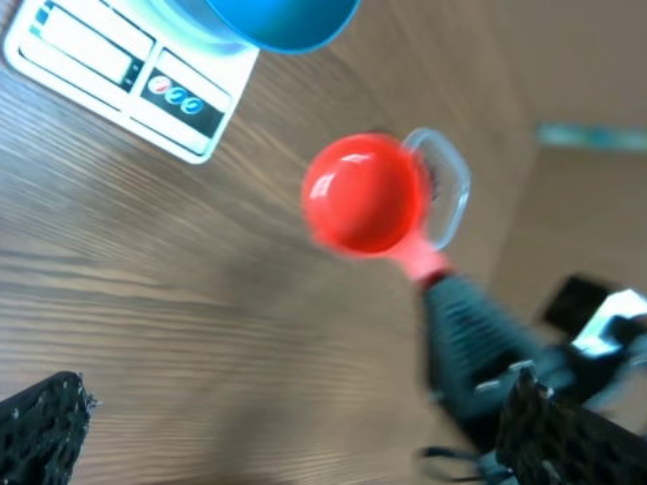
The spot at (409, 326) sits 71 cm from the camera.
Measured from the camera, the spot at (243, 65) is 35 cm away.
Out of the spot at (557, 264) and the spot at (325, 222), closest to the camera is the spot at (325, 222).
The spot at (272, 66) appears at a camera distance of 40 cm.
Seen from the camera, of the spot at (80, 253) and the spot at (546, 198) the further one is the spot at (546, 198).
A string stretched from the spot at (546, 198) to the spot at (325, 222) would measure 82 cm.
